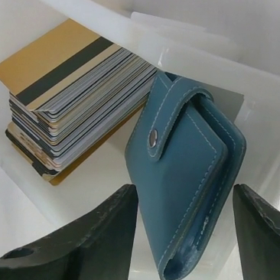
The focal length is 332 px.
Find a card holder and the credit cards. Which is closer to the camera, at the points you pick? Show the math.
Card holder: pixel (186, 167), depth ≈ 14.8 cm
Credit cards: pixel (71, 90), depth ≈ 18.3 cm
Compare the depths: 14.8 < 18.3
Closer to the camera: card holder
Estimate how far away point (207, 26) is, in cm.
19.2
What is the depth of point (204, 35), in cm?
18.6
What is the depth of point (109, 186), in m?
0.220
